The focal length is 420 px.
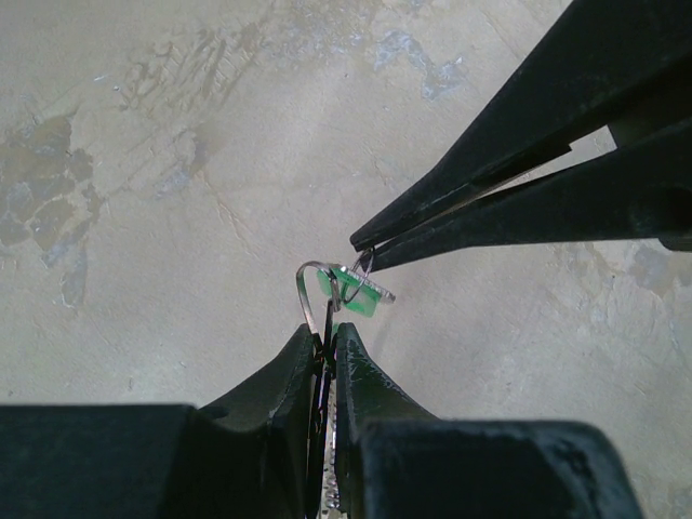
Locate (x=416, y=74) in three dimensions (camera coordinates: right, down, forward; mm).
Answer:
(41, -118, 261)

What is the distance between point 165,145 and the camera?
248 millimetres

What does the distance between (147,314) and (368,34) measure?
0.215 meters

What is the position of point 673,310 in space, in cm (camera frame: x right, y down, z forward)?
(18.4, 2.7, 23.8)

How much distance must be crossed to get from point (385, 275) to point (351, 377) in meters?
0.143

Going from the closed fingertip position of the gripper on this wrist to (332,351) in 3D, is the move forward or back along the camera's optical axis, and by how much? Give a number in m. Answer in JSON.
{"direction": "back", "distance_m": 0.021}

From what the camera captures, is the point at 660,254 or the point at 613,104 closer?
the point at 613,104

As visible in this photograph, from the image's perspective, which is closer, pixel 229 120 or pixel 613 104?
pixel 613 104

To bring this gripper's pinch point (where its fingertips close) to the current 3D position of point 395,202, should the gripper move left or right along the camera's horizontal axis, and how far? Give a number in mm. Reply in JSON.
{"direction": "right", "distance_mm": 19}

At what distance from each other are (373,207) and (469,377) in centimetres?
10.9

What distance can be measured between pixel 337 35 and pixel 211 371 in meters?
0.217

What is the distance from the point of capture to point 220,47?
26.1cm

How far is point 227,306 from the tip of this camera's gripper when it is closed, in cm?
10.2

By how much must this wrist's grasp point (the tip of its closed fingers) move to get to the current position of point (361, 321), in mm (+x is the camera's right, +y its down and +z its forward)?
(14, 7, 84)

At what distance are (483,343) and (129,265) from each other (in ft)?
0.663

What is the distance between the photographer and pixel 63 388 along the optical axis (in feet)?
0.724

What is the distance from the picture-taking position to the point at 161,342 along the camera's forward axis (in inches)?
8.93

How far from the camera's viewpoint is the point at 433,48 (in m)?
0.265

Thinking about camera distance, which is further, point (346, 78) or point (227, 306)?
point (346, 78)

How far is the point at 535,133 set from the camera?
76mm

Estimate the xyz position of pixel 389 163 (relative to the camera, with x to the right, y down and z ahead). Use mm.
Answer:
(23, -59, 249)

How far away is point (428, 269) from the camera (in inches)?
9.38

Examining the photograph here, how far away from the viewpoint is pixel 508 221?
0.281 ft

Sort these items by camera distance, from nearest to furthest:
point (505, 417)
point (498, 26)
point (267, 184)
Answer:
point (505, 417) → point (267, 184) → point (498, 26)

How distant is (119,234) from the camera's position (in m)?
0.237

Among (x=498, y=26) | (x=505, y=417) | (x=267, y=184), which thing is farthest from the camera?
(x=498, y=26)

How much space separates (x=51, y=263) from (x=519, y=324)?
0.264 metres
